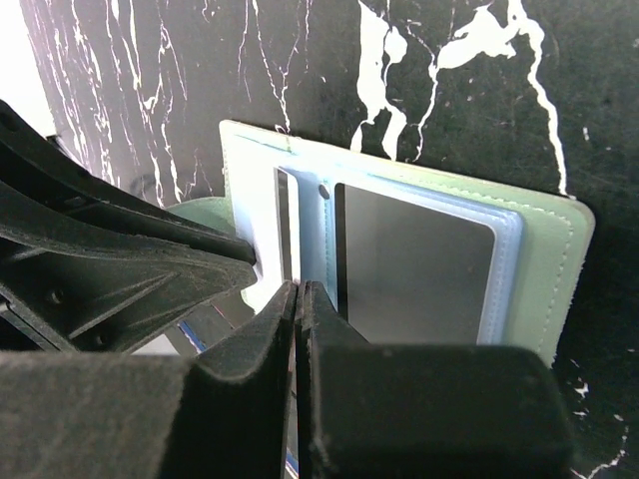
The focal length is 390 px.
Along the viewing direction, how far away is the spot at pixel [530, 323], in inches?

I'd estimate 4.0 in.

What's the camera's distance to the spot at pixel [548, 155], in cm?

8.7 cm or so.

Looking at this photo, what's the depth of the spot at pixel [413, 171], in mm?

About 114 mm.

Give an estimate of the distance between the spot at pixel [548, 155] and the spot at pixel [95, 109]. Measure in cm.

The distance is about 38.9 cm.

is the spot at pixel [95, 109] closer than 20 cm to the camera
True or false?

false

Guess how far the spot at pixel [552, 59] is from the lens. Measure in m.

I'd say 0.080 m.

